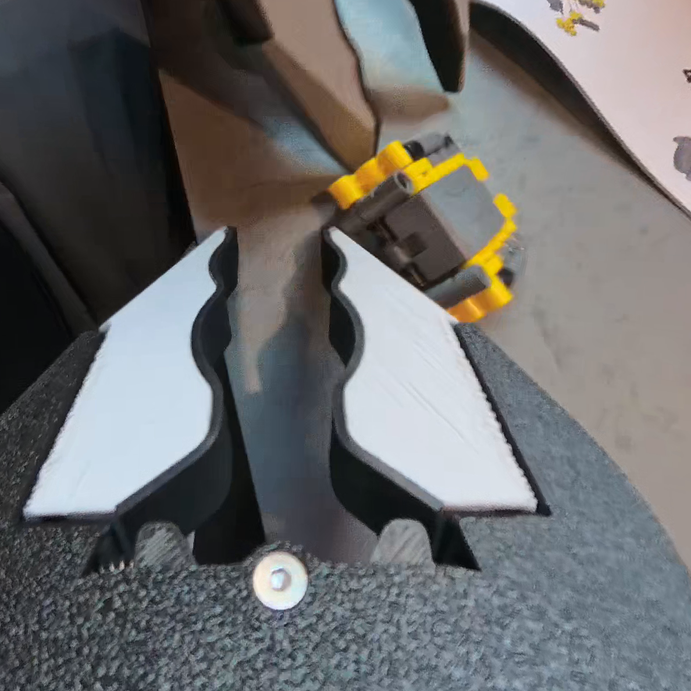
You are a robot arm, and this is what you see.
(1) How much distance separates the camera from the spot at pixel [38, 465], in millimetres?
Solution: 66 millimetres
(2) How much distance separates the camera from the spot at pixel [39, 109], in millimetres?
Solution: 225 millimetres
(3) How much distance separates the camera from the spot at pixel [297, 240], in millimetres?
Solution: 156 millimetres
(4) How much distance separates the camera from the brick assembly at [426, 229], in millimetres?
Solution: 141 millimetres
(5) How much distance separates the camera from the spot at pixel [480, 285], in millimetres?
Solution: 142 millimetres
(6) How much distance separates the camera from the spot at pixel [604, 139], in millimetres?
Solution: 191 millimetres
